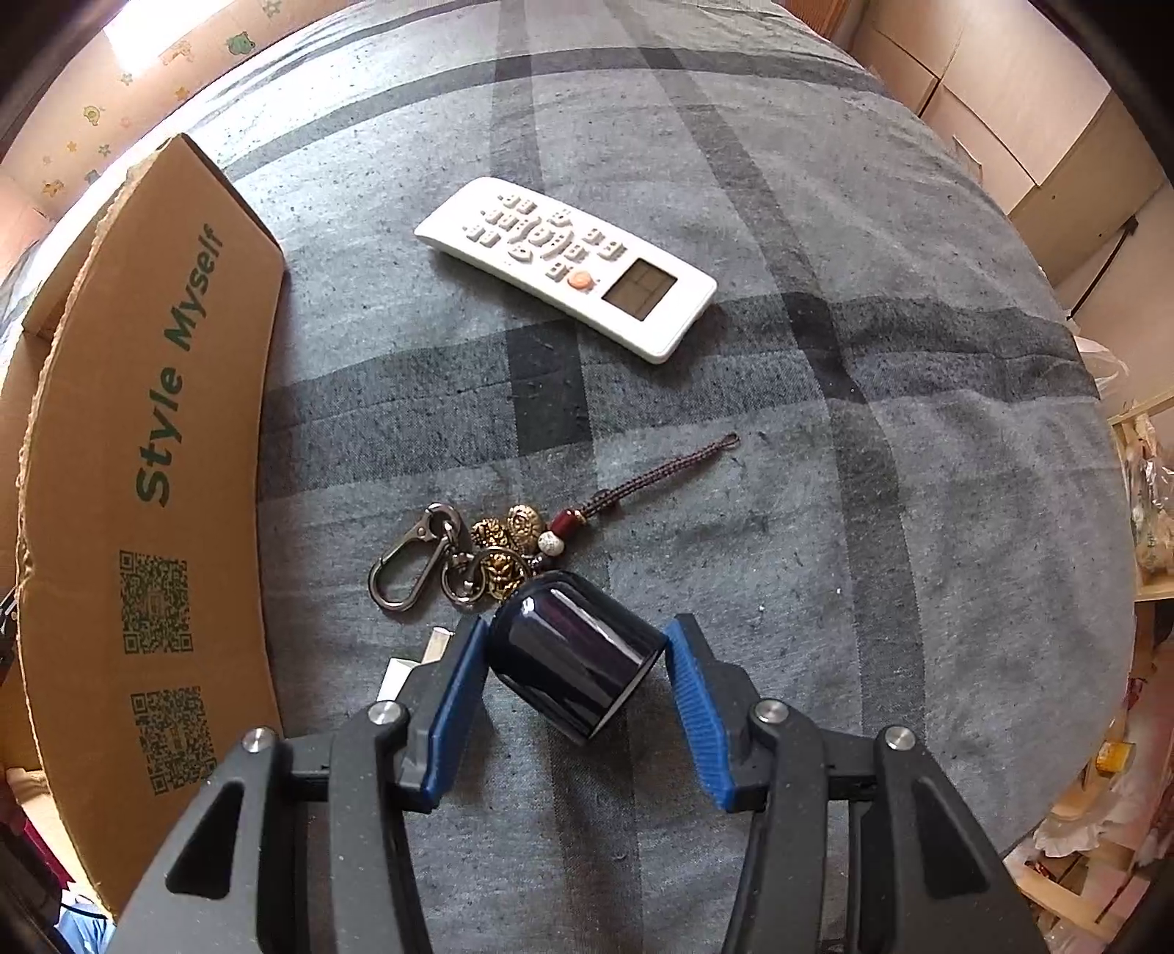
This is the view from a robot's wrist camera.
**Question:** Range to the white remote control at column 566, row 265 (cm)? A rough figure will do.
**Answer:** 16 cm

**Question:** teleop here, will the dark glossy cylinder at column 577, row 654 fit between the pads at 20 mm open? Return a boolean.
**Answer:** False

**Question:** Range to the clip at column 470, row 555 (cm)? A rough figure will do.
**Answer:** 15 cm

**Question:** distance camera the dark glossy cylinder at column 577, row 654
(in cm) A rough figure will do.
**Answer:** 11 cm

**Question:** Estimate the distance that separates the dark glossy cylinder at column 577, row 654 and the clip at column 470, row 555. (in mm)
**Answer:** 62 mm

